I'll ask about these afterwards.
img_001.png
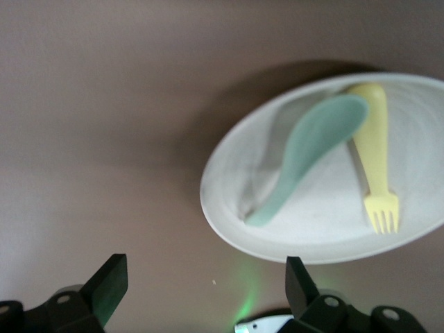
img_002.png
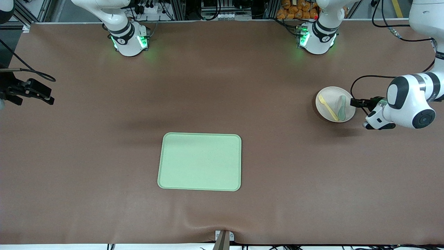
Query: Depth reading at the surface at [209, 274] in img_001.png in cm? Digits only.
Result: 34.2
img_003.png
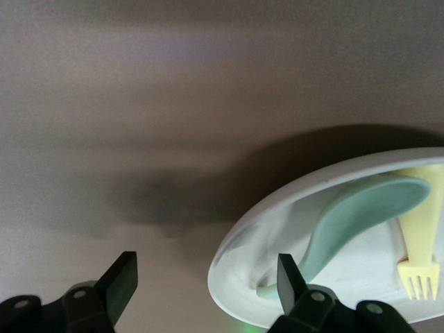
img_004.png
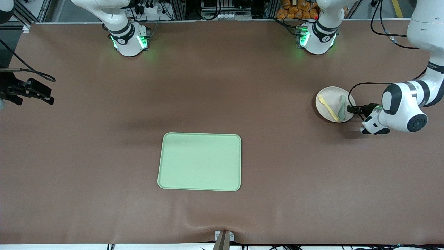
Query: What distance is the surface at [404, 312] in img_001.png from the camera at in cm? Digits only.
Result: 9.6
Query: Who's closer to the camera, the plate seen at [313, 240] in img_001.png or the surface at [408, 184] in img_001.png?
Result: surface at [408, 184] in img_001.png
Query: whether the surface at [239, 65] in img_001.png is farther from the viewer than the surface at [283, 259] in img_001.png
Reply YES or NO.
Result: NO.
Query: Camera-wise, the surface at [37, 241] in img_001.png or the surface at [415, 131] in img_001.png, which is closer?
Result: surface at [415, 131] in img_001.png
